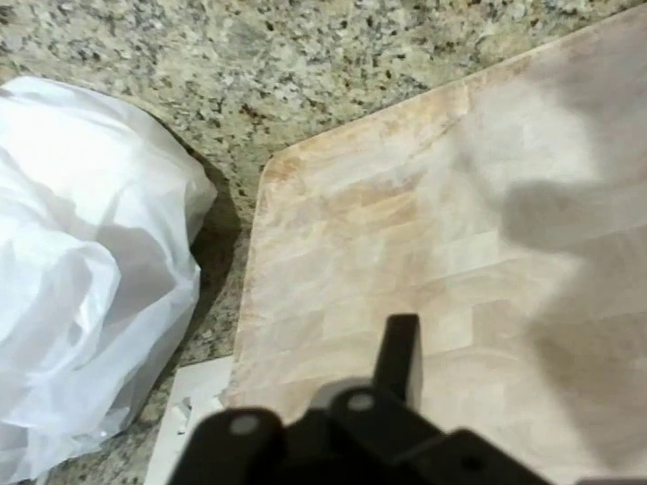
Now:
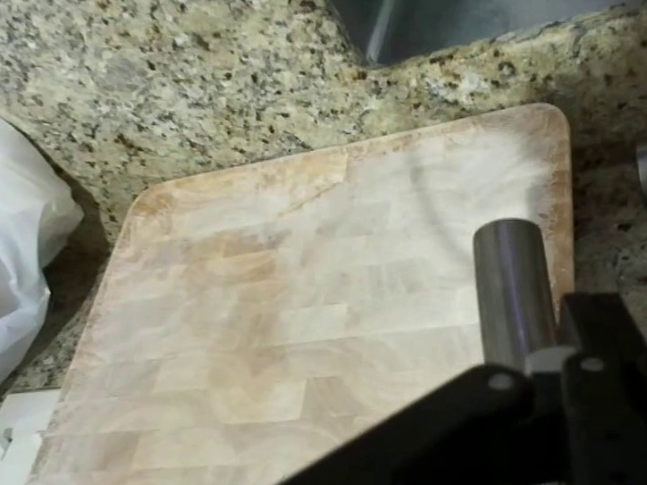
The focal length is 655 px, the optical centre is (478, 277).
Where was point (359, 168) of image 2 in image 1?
[482, 98]
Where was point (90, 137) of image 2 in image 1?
[217, 112]
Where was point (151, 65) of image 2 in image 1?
[270, 26]
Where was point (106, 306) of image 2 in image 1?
[259, 270]
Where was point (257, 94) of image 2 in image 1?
[373, 38]
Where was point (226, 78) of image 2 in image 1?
[342, 26]
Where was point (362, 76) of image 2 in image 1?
[476, 0]
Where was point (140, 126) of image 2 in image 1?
[263, 92]
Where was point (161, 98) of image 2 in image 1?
[280, 60]
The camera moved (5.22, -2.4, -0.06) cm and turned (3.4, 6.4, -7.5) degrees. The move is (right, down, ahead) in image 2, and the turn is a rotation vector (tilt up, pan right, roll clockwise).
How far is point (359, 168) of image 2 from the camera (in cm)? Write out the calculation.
In image 1: (482, 98)
Lens distortion: small
With the camera's turn undone = (482, 98) rotated by (-3.4, -6.4, 7.5) degrees = (430, 136)
Shift in x = 430 - 359 = 71 px
Pixels from centre = 430 - 478 = -48 px
Depth = (focal length · move right - pixels from centre · move ahead) / shift = (655 · 5.22 - (-48) · (-0.06)) / 71 = (3419.1 - 2.88) / 71 = 3416.22 / 71 = 48.1 cm
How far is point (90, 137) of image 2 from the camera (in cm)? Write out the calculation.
In image 1: (217, 112)
Lens distortion: small
With the camera's turn undone = (217, 112) rotated by (-3.4, -6.4, 7.5) degrees = (156, 107)
Shift in x = 156 - 90 = 66 px
Pixels from centre = 156 - 478 = -322 px
Depth = (focal length · move right - pixels from centre · move ahead) / shift = (655 · 5.22 - (-322) · (-0.06)) / 66 = (3419.1 - 19.32) / 66 = 3399.78 / 66 = 51.5 cm
